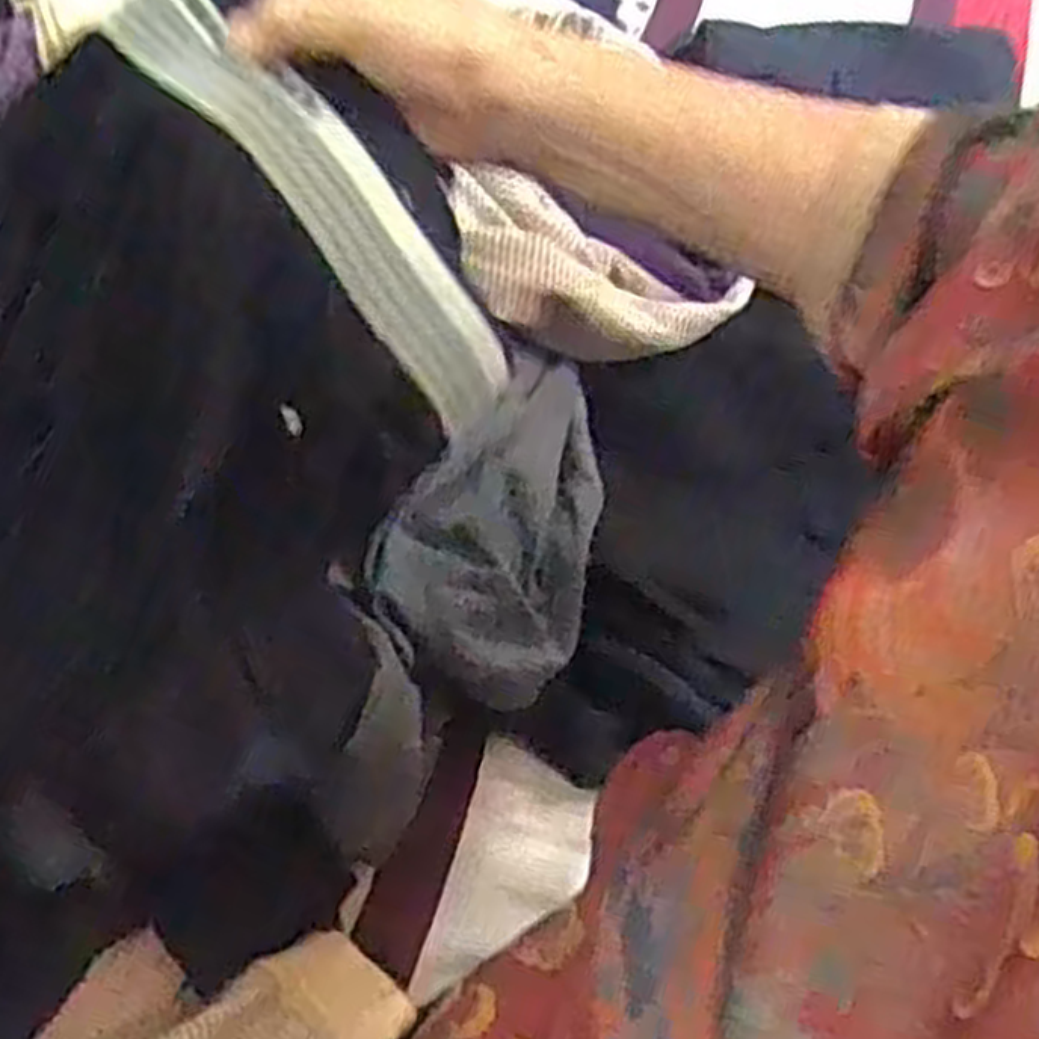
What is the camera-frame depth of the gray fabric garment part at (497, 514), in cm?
61.8
